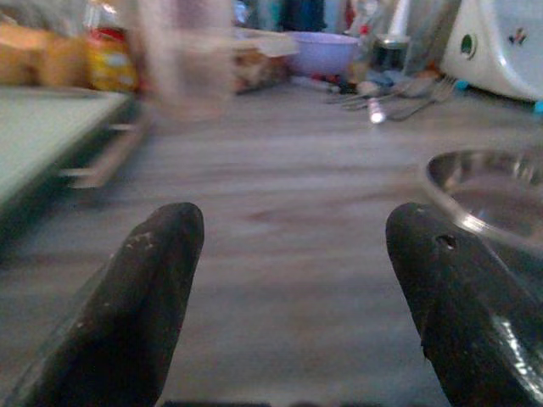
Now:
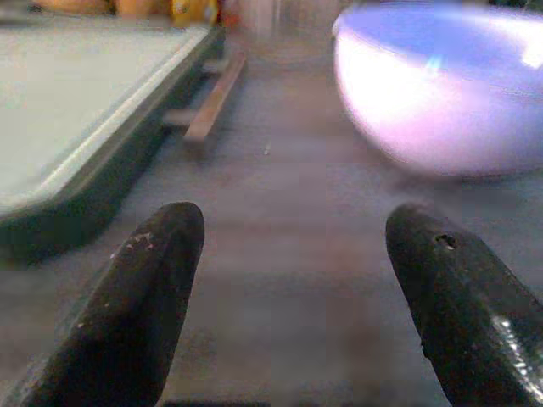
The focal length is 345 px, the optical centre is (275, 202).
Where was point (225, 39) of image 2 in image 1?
[140, 102]
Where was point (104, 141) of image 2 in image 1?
[3, 196]
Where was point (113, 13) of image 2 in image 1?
[36, 83]
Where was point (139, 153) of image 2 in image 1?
[38, 205]
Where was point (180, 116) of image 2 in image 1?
[80, 172]
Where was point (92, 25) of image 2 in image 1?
[13, 95]
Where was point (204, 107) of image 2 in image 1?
[103, 163]
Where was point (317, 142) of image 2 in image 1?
[200, 186]
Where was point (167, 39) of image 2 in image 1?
[81, 106]
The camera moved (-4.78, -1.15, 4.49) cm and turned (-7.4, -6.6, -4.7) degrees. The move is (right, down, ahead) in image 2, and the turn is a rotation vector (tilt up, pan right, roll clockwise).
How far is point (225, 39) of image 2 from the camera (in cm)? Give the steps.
Same point in image 1: (140, 102)
Lens distortion: small
With the camera's turn undone = (140, 102) rotated by (7.4, 6.6, 4.7) degrees = (189, 47)
Disparity in x = 189 − 225 = -36 px
Pixels from centre = 189 − 275 = -86 px
Depth = (focal length × move right − pixels from centre × move ahead) ÷ disparity = (345 × (-4.78) − (-86) × 4.49) ÷ (-36) = (-1649.1 − (-386.14)) ÷ (-36) = -1262.96 ÷ (-36) = 35.1 cm
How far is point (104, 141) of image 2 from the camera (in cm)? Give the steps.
Same point in image 1: (3, 196)
Lens distortion: small
With the camera's turn undone = (3, 196) rotated by (7.4, 6.6, 4.7) degrees = (62, 134)
Disparity in x = 62 − 104 = -42 px
Pixels from centre = 62 − 275 = -213 px
Depth = (focal length × move right − pixels from centre × move ahead) ÷ disparity = (345 × (-4.78) − (-213) × 4.49) ÷ (-42) = (-1649.1 − (-956.37)) ÷ (-42) = -692.73 ÷ (-42) = 16.5 cm
